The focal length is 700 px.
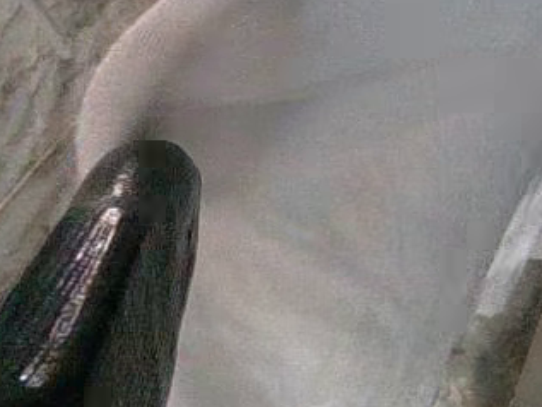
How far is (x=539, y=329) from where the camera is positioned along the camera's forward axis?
76.8 cm

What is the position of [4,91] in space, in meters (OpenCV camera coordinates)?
(-0.338, -0.143, 0.906)

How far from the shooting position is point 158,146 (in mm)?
90

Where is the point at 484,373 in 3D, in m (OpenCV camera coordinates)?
(0.230, 0.183, 0.750)

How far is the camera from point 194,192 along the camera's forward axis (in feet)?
0.301

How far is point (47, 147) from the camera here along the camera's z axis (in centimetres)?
87.4

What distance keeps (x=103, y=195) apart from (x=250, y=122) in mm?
40

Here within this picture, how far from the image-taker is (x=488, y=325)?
0.771m

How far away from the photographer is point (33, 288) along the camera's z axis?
0.219 feet

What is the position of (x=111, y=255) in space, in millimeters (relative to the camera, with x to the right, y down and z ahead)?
(-15, 5, 69)

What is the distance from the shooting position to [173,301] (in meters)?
0.086

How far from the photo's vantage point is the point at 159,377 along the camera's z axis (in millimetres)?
82

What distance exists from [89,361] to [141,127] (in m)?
0.041

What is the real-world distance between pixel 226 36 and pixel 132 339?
45 mm

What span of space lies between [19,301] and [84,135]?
37 millimetres

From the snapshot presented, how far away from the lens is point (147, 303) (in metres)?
0.073
